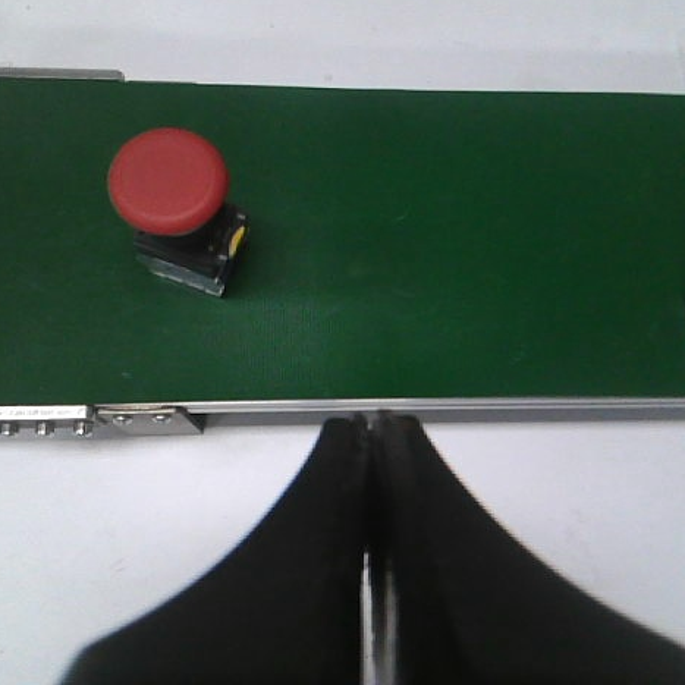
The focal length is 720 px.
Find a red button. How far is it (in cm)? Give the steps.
Location: (167, 178)
Endpoints: (128, 141), (208, 221)
Span in pixels = √((208 − 128)² + (221 − 141)²) = 113 px
Real span ≈ 3.8 cm
Depth = focal length × real span ÷ span in pixels = 720 × 3.8 ÷ 113 = 24.2 cm
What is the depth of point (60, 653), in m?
0.32
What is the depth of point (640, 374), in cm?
30.3
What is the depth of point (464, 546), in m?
0.08
